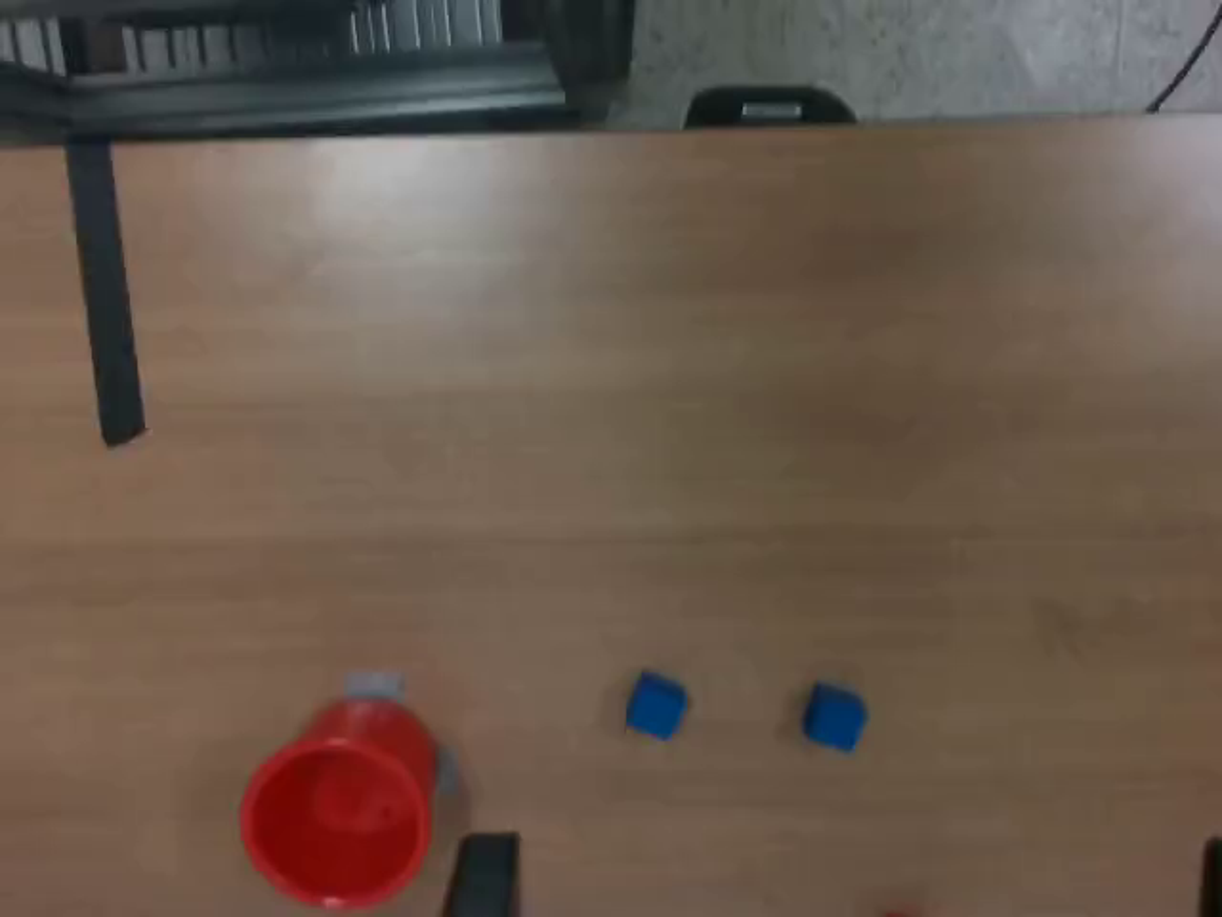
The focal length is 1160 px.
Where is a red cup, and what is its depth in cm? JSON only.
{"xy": [337, 810], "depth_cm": 66.4}
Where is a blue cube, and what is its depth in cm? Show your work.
Position in the image: (659, 698)
Endpoints: (647, 732), (667, 679)
Span in the image = sqrt((667 - 647)^2 + (732 - 679)^2) = 57 px
Actual span ≈ 3.1 cm
Depth = focal length * actual span / span in the image = 1160 * 3.1 / 57 = 63.1 cm
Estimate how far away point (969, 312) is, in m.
0.611
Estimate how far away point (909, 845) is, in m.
0.672
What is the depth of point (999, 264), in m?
0.607
